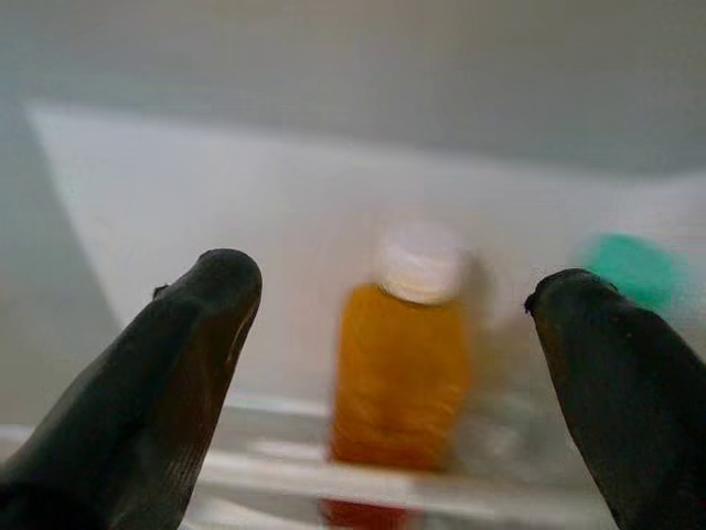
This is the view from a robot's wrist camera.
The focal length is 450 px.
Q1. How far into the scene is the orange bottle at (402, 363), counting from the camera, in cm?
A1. ~16.1 cm.

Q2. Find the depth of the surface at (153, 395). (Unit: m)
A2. ~0.058 m.

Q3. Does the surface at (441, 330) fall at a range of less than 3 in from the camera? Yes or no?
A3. No.

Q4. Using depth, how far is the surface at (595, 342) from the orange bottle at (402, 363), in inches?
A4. ~3.6 in.

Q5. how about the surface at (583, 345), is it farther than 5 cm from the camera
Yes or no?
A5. Yes.

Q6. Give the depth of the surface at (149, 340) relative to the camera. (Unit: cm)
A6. ~6.5 cm.

